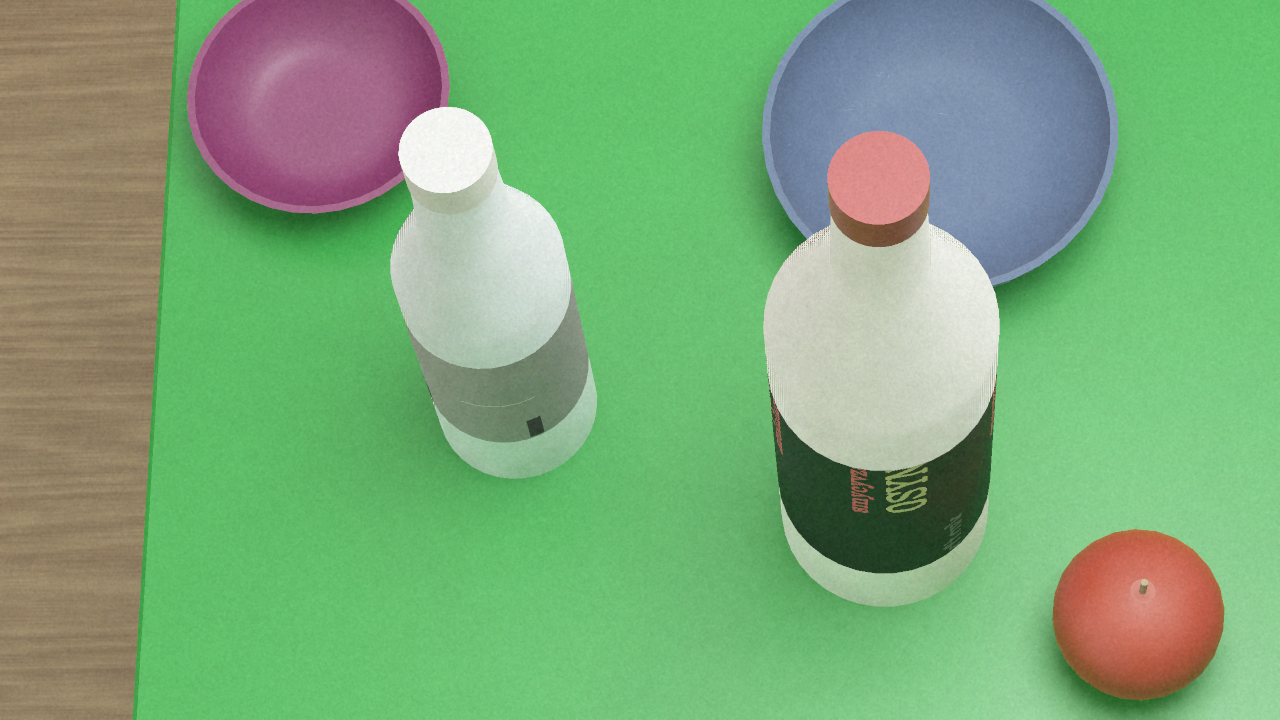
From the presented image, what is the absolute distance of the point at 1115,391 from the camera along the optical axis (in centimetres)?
135.9

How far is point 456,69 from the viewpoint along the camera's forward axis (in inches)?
56.14

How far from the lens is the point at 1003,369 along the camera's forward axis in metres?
1.366

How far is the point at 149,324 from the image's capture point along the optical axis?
92.39 inches

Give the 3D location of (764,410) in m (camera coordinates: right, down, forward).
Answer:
(0.047, 0.019, 1.366)

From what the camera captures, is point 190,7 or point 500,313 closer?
point 500,313

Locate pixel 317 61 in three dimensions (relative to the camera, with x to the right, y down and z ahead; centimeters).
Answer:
(-12.6, -11.7, 142.7)

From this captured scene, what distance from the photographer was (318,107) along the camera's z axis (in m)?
1.420

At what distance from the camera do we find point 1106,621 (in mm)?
1273

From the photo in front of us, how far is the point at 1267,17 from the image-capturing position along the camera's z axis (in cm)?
141.0

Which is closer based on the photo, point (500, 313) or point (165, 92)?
point (500, 313)

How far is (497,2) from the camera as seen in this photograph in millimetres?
1435

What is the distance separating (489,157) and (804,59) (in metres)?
0.262

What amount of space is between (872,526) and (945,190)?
18.8cm

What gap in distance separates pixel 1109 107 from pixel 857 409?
0.259 meters

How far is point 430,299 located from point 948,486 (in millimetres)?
185

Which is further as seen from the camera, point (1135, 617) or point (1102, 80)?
point (1102, 80)
